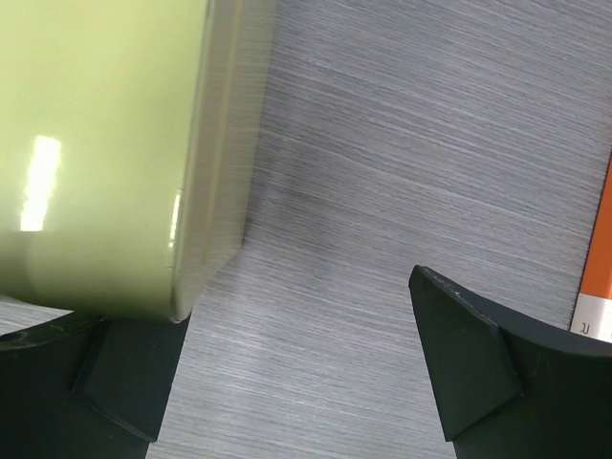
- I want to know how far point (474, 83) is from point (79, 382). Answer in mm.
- Somewhere around 288 mm.
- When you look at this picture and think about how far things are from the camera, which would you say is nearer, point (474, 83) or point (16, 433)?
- It's point (16, 433).
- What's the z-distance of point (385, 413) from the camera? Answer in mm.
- I'd say 265 mm.
